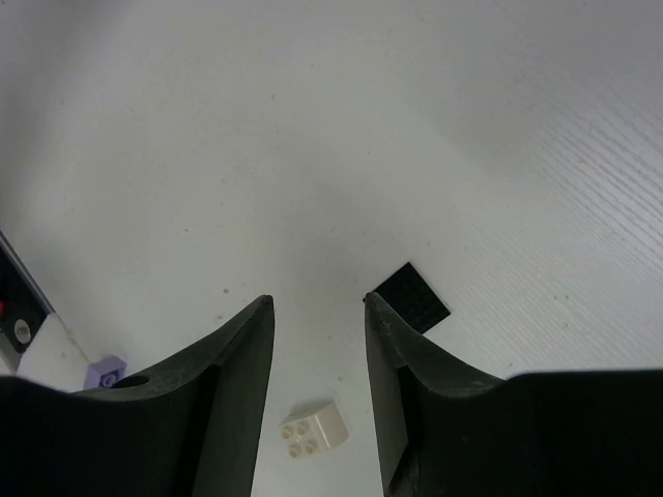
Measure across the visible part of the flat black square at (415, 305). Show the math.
Actual span ≈ 4.8 cm
Edge pixels: (391, 275), (432, 327)
Span in the image = sqrt((432 - 391)^2 + (327 - 275)^2) = 66 px
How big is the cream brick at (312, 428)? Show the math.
Actual span ≈ 5.0 cm
Edge pixels: (286, 440), (341, 416)
Span in the image = sqrt((341 - 286)^2 + (440 - 416)^2) = 60 px
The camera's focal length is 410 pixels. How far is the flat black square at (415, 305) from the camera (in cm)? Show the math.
Distance = focal length * actual span / span in the image = 410 * 4.8 / 66 = 29.8 cm
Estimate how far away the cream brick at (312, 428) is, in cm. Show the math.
Distance = focal length * actual span / span in the image = 410 * 5.0 / 60 = 34.2 cm
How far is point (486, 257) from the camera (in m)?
0.280
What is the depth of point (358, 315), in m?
0.321
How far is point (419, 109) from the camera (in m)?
0.288
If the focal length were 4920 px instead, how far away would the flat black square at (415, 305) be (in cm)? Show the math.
Distance = focal length * actual span / span in the image = 4920 * 4.8 / 66 = 357.8 cm
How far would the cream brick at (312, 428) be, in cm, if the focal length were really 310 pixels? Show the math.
Distance = focal length * actual span / span in the image = 310 * 5.0 / 60 = 25.8 cm
